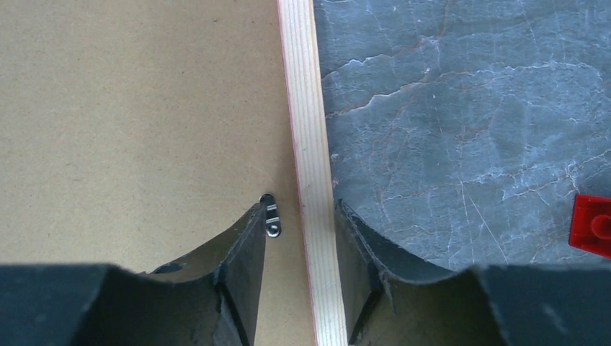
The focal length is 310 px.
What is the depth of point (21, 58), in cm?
14.1
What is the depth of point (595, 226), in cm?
17.4
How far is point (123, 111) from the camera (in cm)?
14.8
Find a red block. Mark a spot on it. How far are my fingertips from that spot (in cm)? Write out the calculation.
Where the fingertips would meet: at (300, 209), depth ~ 15.0 cm
Red block: at (591, 225), depth ~ 17.7 cm
Forward = object depth - fingertip depth = 17.7 - 15.0 = 2.7 cm
Right of the fingertips ~ 16.6 cm
Down from the fingertips ~ 1.2 cm
Straight-line distance = sqrt(forward**2 + right**2 + down**2) = sqrt(2.7**2 + 16.6**2 + 1.2**2) = 16.9 cm
